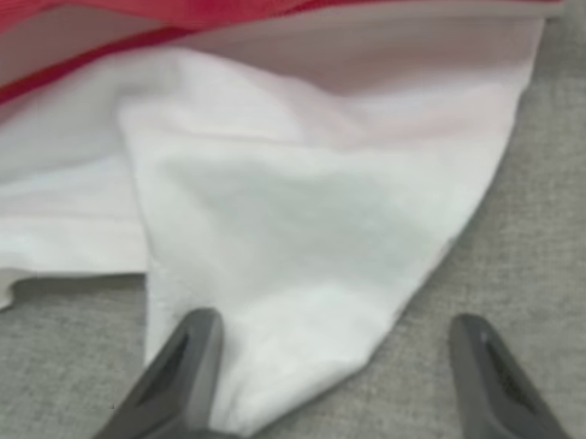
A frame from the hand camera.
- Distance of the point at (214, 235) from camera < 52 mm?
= no
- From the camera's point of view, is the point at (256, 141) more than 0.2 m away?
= no
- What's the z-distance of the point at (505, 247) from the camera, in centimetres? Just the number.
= 9.8
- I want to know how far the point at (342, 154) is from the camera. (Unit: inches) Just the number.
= 4.0
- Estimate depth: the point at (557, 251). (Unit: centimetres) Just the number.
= 9.4
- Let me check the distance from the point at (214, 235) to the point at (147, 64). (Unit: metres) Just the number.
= 0.044
